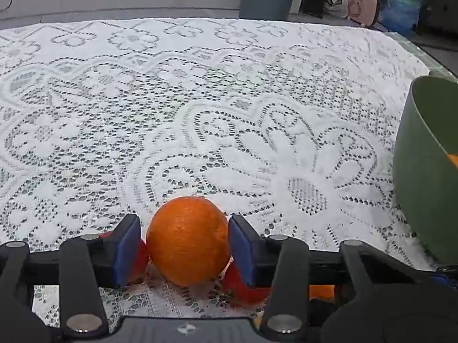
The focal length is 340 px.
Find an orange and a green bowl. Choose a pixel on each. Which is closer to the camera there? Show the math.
Orange: pixel (187, 245), depth: about 15.7 cm
Green bowl: pixel (444, 119), depth: about 27.4 cm
Comparison: 15.7 < 27.4
Closer: orange
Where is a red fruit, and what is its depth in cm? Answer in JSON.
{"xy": [248, 296], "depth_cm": 15.9}
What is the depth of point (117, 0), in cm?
151.1
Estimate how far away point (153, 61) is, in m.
0.36
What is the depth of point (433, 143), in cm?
17.5
